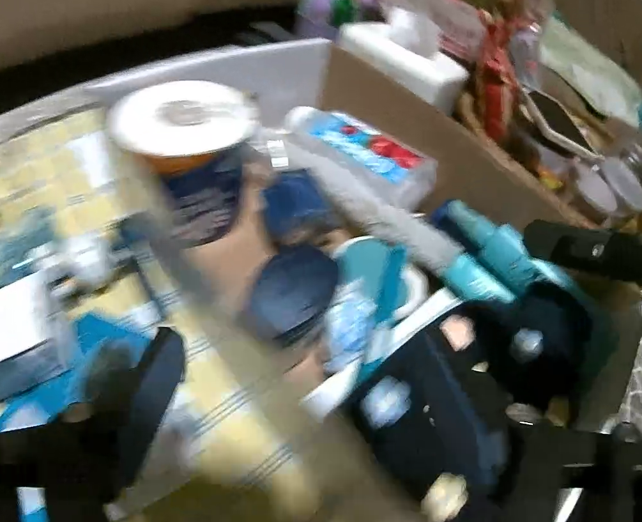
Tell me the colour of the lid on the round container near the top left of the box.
The lid is white.
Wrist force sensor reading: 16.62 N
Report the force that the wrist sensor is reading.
The wrist force sensor reads 16.62 N.
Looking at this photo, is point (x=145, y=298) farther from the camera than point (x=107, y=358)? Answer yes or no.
yes
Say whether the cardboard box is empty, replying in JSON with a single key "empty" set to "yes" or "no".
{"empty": "no"}
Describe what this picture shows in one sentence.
A blurry view past dark gripper parts shows an open cardboard box packed with assorted bottles, containers and other small items, sitting beside a yellow checked cloth.
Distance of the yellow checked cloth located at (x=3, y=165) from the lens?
30.8 cm
